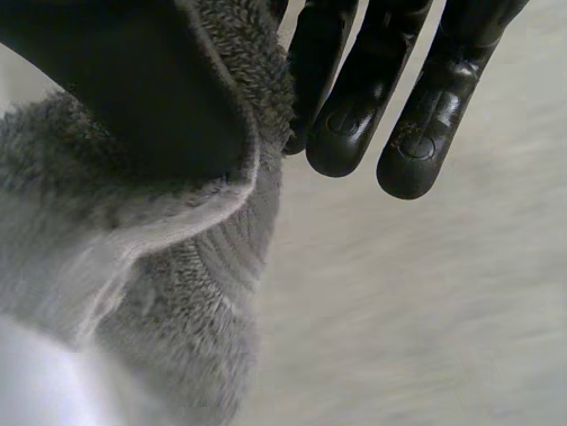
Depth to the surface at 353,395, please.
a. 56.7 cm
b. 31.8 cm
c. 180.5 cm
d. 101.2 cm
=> a
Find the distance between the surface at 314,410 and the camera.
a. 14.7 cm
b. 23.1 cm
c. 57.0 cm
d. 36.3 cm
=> c
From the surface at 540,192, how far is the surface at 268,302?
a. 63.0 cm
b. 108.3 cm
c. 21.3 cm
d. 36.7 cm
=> d
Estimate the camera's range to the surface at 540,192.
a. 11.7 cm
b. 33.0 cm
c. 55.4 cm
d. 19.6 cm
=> c
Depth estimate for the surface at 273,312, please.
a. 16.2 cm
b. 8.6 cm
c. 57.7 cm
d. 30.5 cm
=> c
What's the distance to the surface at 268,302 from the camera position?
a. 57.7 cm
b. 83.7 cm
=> a
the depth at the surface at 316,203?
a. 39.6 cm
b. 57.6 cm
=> b
